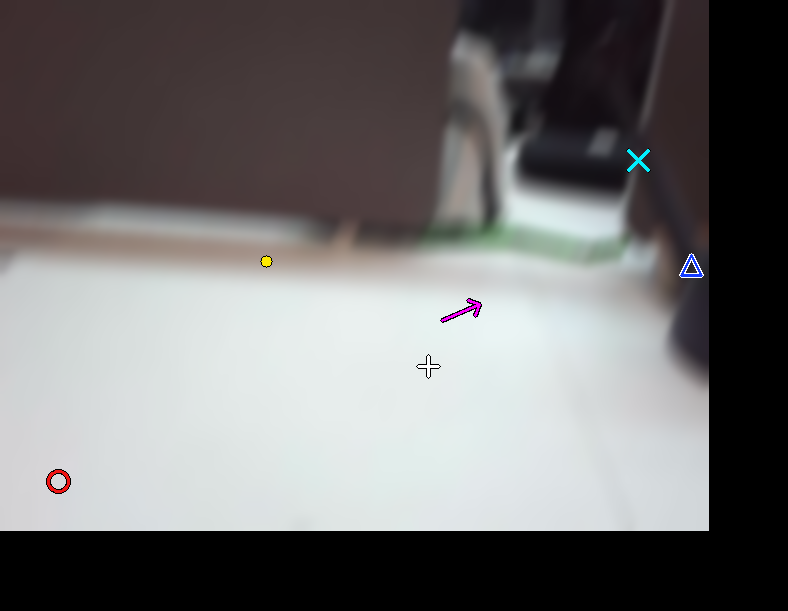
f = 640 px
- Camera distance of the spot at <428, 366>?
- The image puts the spot at <428, 366> at a depth of 48.2 centimeters.
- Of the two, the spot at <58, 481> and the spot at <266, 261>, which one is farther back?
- When the spot at <58, 481> and the spot at <266, 261> are compared by camera distance, the farther is the spot at <266, 261>.
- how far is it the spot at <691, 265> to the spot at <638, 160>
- The direct distance between the spot at <691, 265> and the spot at <638, 160> works out to 12.2 centimeters.
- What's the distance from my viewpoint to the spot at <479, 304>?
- The estimated depth of the spot at <479, 304> from the camera is 59.1 centimeters.
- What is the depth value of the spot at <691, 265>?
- The spot at <691, 265> sits 55.2 centimeters from the camera.
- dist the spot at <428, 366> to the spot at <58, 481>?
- The distance from the spot at <428, 366> to the spot at <58, 481> is 26.0 centimeters.
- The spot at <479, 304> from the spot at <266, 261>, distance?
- Between the spot at <479, 304> and the spot at <266, 261>, the distance is 22.8 centimeters.
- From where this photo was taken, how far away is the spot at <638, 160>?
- The distance between the camera and the spot at <638, 160> comes out to 61.8 centimeters.
